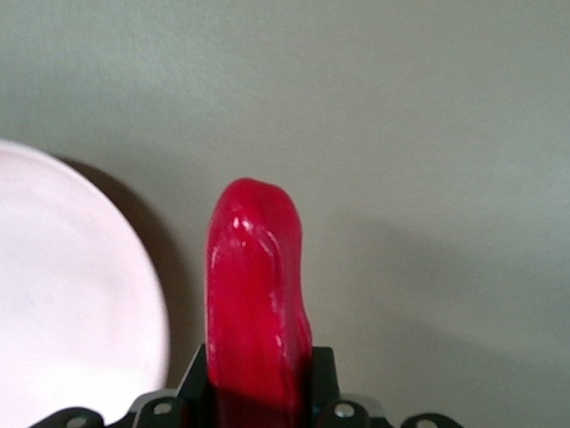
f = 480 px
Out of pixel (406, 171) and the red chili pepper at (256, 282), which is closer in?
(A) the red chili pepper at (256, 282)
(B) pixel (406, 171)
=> A
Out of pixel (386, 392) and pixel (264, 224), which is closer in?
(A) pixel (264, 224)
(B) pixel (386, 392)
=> A
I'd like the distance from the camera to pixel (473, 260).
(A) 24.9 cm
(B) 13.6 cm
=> A
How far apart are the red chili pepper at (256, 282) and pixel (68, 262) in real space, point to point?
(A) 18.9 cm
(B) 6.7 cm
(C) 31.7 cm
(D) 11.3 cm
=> A
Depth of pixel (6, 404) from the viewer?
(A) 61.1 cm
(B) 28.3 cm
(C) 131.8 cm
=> B
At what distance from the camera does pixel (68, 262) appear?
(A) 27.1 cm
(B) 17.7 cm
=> A
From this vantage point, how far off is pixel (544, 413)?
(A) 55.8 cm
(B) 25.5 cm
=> B
